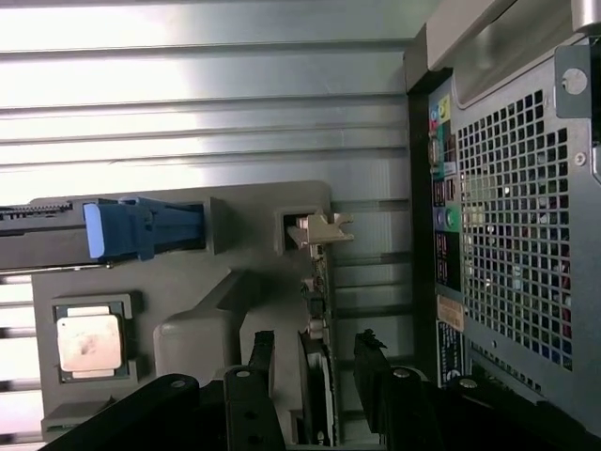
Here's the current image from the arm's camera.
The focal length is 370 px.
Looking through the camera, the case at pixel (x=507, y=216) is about 0.175m away.
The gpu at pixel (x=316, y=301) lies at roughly 0.201m from the camera.
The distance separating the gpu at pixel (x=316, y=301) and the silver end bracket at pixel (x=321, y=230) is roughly 0.065m.
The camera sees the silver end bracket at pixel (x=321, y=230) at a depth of 0.149m.
